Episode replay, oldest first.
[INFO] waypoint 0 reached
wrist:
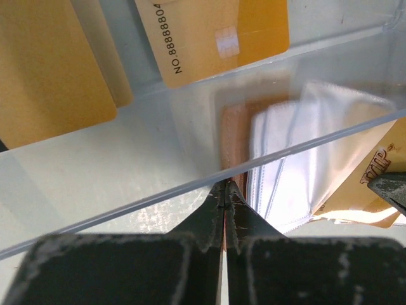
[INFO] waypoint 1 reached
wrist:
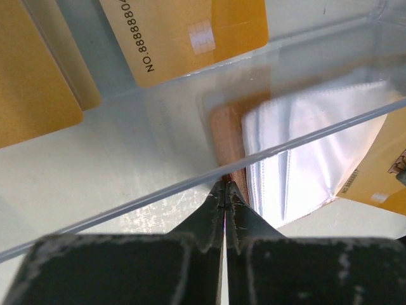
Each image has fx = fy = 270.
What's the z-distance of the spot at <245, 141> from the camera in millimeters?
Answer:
I'd estimate 134 millimeters.
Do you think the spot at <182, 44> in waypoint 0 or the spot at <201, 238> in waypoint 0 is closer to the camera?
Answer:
The nearer one is the spot at <201, 238> in waypoint 0.
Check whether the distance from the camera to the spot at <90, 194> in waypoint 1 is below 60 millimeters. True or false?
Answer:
False
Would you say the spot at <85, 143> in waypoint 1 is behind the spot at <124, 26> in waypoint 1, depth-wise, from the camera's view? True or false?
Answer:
True
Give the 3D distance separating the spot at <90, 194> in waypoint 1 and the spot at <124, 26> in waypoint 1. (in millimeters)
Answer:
About 75 millimeters.
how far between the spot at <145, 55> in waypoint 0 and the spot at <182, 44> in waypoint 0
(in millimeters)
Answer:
I'd say 15 millimeters.
